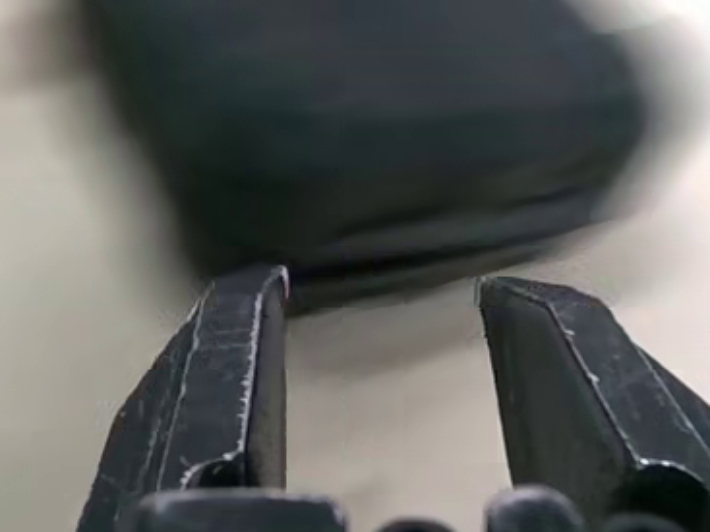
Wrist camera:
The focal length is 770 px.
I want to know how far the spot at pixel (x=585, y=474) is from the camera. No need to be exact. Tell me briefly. Around 71 millimetres.
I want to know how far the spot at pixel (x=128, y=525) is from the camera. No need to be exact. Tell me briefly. Around 61 millimetres.
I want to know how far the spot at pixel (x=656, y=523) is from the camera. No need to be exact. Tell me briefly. Around 64 millimetres.
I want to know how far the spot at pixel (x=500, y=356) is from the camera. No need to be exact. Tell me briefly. Around 101 millimetres.
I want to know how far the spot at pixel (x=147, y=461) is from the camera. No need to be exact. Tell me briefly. Around 65 millimetres.
